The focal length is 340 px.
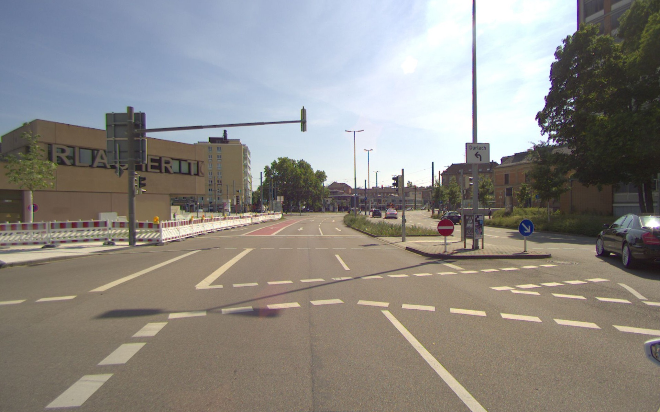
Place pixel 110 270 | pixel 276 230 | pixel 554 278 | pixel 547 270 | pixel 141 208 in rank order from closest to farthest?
pixel 554 278 < pixel 110 270 < pixel 547 270 < pixel 276 230 < pixel 141 208

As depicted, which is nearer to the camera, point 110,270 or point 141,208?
point 110,270

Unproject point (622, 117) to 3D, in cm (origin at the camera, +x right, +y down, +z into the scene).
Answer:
(1984, -599, 2317)

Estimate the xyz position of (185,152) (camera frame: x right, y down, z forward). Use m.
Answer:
(-13.90, -5.07, 31.93)

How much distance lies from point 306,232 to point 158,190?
17290 mm

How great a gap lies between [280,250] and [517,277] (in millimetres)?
7137

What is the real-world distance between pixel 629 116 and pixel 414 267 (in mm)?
23832

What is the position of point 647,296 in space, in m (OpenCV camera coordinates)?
(5.55, 1.50, 5.97)

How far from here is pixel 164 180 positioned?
3027 cm

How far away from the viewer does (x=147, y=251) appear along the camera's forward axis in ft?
37.9

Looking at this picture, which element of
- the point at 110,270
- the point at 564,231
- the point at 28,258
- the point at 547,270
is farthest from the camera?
the point at 564,231

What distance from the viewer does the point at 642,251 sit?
844cm

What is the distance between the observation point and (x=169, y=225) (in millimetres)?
17400

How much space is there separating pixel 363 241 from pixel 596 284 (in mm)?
8970

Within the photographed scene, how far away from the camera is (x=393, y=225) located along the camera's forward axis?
20784 millimetres

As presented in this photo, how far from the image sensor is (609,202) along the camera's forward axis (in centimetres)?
3986

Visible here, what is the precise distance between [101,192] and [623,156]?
125 ft

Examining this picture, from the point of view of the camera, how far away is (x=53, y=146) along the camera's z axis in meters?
23.7

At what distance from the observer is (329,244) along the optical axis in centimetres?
1361

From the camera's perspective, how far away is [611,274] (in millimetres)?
7865

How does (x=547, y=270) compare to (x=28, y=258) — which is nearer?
(x=547, y=270)

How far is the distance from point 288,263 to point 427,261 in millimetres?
3947

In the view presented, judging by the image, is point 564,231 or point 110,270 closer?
point 110,270
